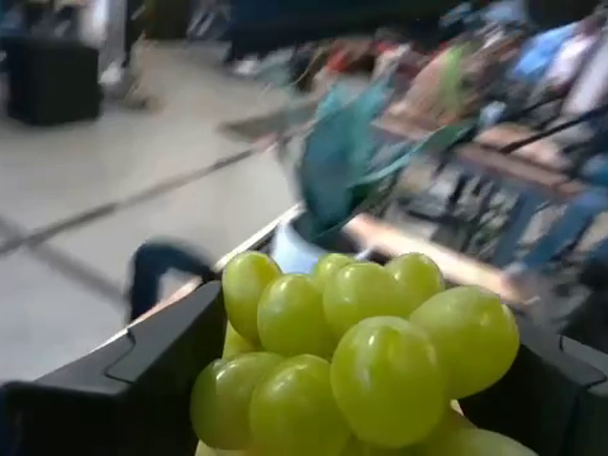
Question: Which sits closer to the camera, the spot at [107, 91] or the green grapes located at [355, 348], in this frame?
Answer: The green grapes located at [355, 348] sits closer.

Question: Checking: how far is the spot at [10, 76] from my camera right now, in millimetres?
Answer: Looks like 2528 mm.

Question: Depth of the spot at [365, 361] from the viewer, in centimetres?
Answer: Approximately 6.7 cm.

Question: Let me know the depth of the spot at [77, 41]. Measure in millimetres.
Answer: Estimated at 2648 mm.

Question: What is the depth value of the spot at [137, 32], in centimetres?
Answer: The spot at [137, 32] sits about 367.1 cm away.

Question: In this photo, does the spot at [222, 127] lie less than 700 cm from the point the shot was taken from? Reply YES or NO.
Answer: YES

